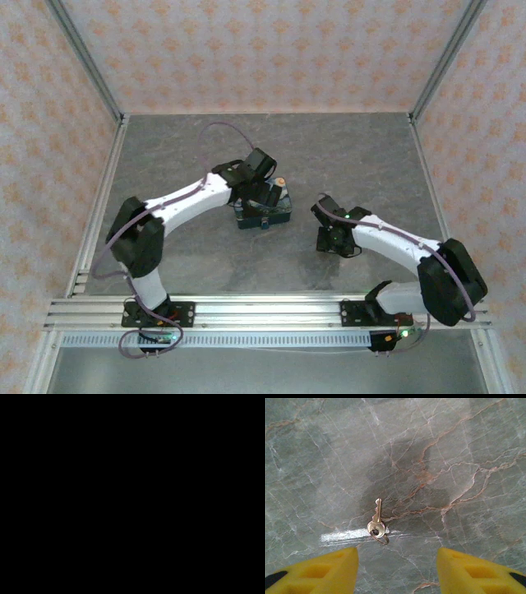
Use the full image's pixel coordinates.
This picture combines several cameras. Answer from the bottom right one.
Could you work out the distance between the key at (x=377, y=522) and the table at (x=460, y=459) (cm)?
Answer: 7.3 cm
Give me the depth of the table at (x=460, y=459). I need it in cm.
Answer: 10.5 cm
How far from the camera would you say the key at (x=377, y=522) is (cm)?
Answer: 11.8 cm
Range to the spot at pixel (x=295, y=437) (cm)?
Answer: 10.9 cm
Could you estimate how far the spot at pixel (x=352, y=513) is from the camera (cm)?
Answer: 11.9 cm
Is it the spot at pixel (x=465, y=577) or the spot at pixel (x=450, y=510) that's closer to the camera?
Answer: The spot at pixel (x=465, y=577)
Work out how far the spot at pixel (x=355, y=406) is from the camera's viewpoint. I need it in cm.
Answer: 10.2 cm
